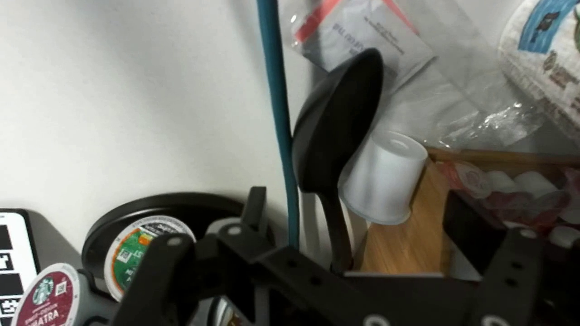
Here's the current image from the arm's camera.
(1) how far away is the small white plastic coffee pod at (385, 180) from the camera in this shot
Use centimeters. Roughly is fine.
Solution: about 20 cm
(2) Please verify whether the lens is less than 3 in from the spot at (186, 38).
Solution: no
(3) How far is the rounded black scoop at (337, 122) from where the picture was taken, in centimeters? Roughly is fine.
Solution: about 16 cm
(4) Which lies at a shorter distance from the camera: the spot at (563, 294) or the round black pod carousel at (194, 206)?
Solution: the spot at (563, 294)
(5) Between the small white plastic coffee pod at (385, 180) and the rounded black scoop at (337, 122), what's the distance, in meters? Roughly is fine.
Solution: about 0.06 m
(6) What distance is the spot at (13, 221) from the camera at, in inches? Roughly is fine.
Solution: about 9 in
